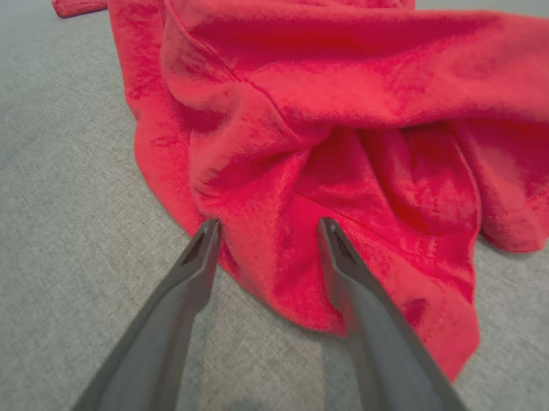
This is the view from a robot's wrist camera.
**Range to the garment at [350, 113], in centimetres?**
Roughly 8.9 cm

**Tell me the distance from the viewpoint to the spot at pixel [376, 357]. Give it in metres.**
Roughly 0.064 m

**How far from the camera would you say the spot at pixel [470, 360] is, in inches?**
Roughly 3.8 in

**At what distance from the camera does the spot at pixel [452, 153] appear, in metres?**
Roughly 0.101 m

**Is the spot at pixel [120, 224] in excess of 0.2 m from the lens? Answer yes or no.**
No

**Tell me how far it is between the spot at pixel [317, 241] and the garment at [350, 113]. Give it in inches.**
Roughly 1.8 in

